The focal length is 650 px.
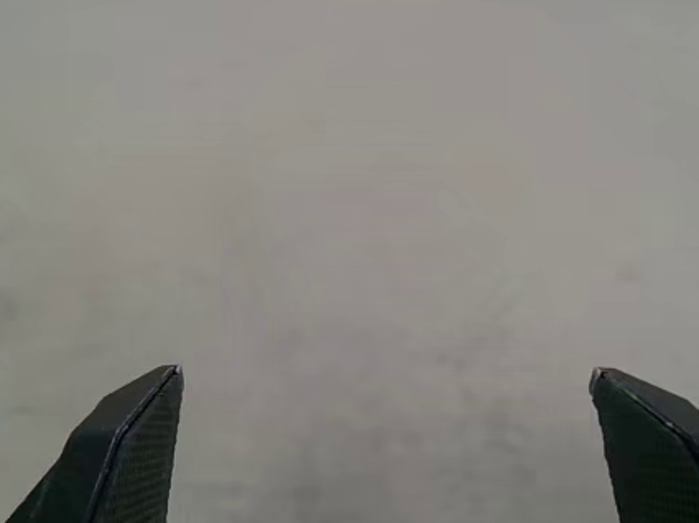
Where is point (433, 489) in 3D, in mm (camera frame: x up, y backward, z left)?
(-51, -144, -19)

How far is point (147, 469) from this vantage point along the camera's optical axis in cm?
8.3

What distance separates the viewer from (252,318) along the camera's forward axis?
18.7cm

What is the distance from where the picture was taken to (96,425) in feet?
0.259

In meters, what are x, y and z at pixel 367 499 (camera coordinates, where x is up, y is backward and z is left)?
(-0.054, -0.144, -0.004)

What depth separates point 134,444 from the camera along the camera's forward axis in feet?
0.259

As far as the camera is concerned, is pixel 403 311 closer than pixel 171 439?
No

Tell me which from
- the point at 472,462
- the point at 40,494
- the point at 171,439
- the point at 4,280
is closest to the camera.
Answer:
the point at 40,494

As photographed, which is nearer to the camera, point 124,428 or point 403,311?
point 124,428

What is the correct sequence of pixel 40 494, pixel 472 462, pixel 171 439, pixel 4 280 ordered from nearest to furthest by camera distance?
pixel 40 494, pixel 171 439, pixel 472 462, pixel 4 280

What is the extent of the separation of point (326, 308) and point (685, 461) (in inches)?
4.69

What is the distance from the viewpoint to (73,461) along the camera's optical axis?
0.072m

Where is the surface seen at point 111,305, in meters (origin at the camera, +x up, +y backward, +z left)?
(-0.014, -0.198, 0.074)

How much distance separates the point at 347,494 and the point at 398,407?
0.087 ft

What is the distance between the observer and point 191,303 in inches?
7.65

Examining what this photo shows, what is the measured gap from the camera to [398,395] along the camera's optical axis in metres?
0.163

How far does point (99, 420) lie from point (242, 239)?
13.5 centimetres

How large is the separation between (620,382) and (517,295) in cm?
8.5

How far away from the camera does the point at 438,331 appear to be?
0.177 m

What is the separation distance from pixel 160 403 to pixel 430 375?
0.090m

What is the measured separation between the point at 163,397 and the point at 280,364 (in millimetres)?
81

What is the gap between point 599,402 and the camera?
0.104 meters

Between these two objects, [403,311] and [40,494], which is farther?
[403,311]
